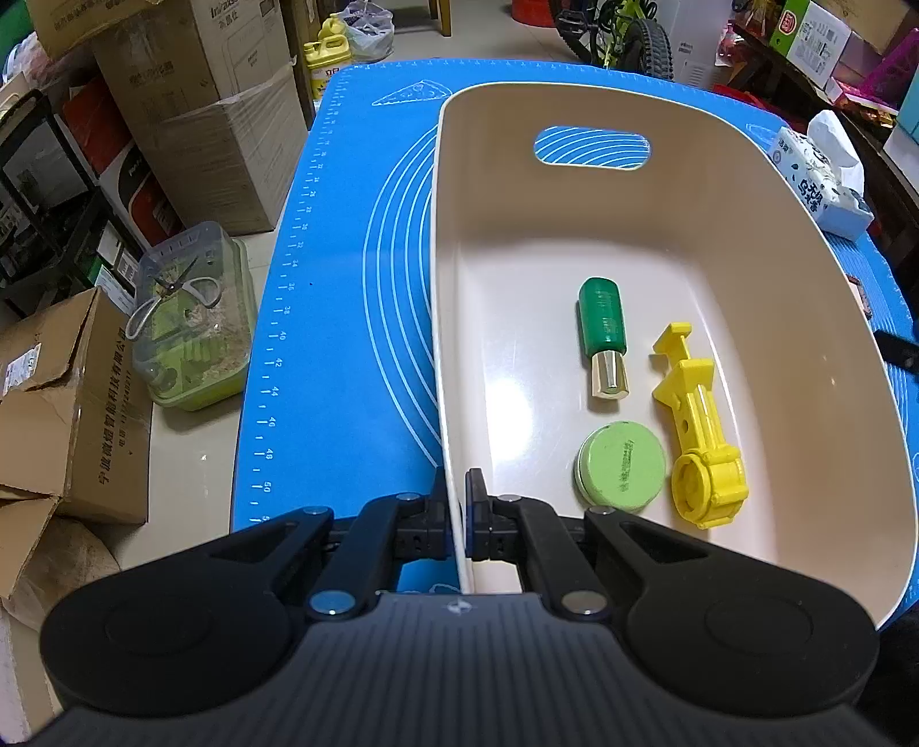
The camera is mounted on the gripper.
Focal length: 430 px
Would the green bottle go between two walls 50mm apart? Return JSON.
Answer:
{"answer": true}
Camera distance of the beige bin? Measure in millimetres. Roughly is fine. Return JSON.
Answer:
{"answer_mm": 269}
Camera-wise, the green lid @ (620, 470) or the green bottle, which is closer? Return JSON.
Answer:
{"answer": "green lid"}
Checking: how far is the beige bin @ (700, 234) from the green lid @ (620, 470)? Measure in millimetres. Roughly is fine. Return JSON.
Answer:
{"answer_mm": 190}
